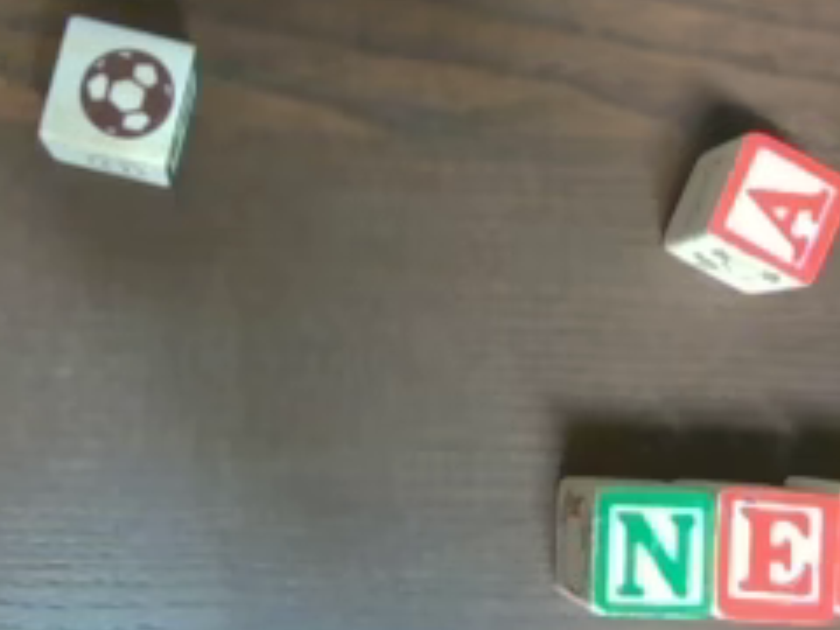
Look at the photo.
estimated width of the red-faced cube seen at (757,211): 3.6 cm
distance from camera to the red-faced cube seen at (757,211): 27.8 cm
